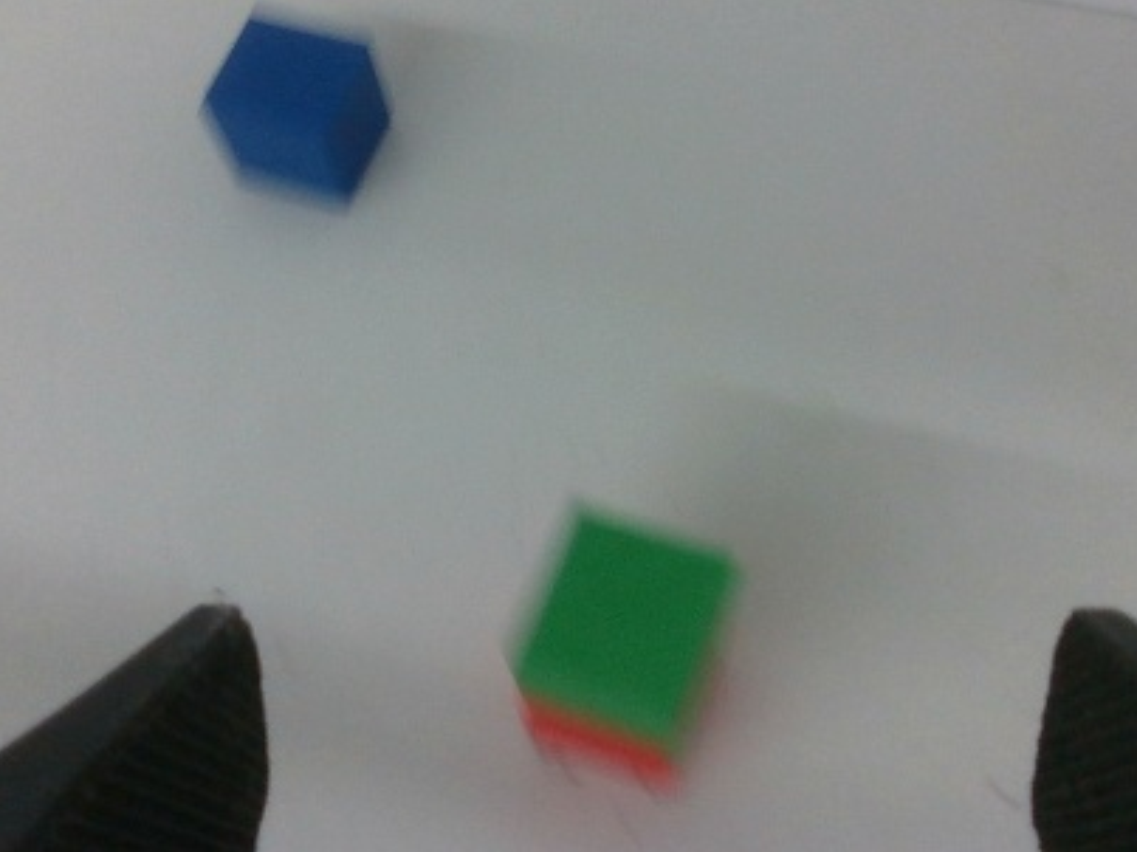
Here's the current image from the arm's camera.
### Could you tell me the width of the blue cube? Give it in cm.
I'd put it at 6.8 cm.

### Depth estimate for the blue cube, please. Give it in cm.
Estimated at 47.4 cm.

